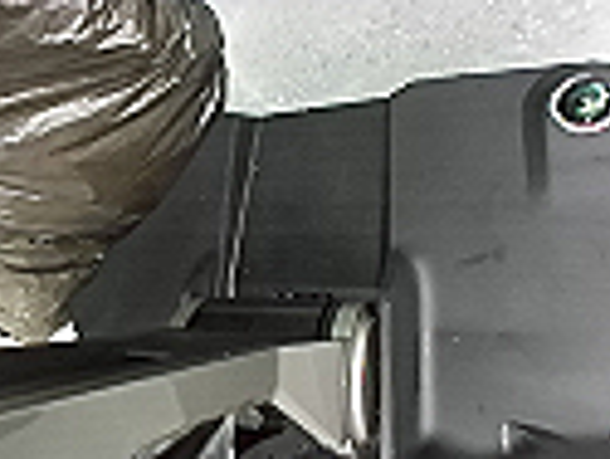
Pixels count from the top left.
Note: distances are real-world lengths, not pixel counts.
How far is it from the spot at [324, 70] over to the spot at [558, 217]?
Approximately 51.7 cm.
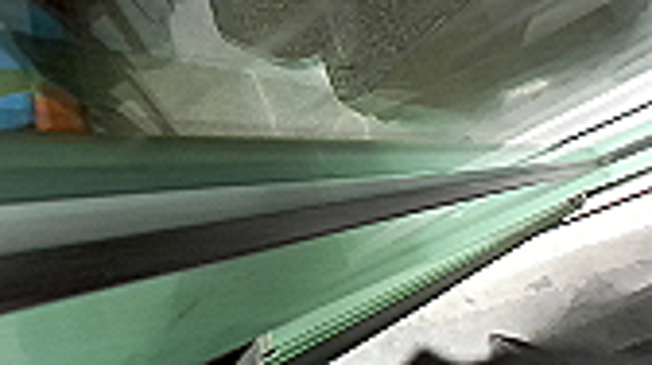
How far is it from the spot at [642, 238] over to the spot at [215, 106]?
Approximately 93.1 cm.
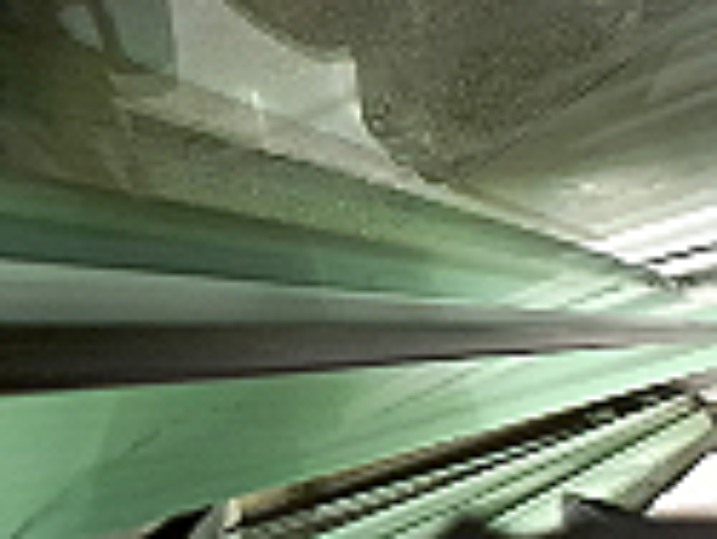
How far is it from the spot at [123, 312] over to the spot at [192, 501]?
Approximately 6.2 cm.
